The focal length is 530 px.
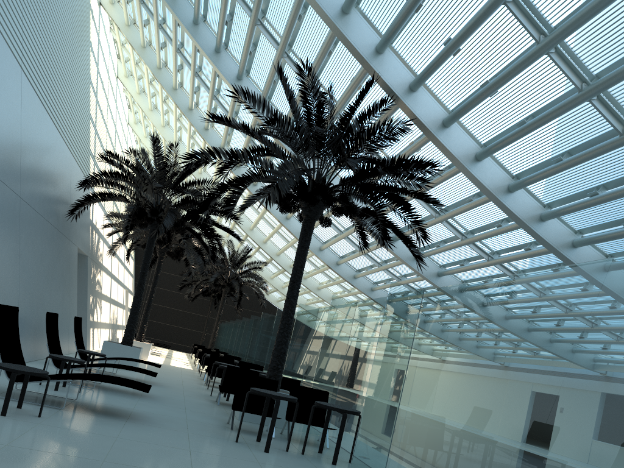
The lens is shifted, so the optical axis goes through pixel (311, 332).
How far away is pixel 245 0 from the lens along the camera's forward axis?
12.7 m

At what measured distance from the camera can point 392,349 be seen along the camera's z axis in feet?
24.0

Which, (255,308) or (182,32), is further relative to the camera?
(255,308)

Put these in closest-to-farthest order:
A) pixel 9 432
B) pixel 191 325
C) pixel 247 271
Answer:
pixel 9 432, pixel 247 271, pixel 191 325

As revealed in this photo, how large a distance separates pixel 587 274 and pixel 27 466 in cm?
482

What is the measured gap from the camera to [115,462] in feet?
16.1

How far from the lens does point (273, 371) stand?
33.6 ft

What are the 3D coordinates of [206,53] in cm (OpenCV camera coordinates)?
(-306, -813, 1546)

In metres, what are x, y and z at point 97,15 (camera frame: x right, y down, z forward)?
(-8.01, -11.84, 19.82)

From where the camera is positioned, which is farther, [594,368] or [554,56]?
[554,56]

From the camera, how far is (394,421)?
732 cm

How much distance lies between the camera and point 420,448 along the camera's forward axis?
6.47 meters

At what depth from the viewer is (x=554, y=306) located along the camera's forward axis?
187 inches

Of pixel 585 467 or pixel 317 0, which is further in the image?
pixel 317 0

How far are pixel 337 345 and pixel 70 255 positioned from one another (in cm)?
960

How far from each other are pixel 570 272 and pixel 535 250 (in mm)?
8573

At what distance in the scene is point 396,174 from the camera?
10.5m

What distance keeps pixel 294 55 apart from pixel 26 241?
7721 millimetres

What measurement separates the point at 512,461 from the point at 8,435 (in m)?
4.68

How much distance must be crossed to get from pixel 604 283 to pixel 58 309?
13.2 metres

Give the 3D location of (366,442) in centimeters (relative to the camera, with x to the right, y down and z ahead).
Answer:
(74, 149, 723)

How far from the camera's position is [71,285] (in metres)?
15.6

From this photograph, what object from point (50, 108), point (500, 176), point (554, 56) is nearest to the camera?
point (554, 56)
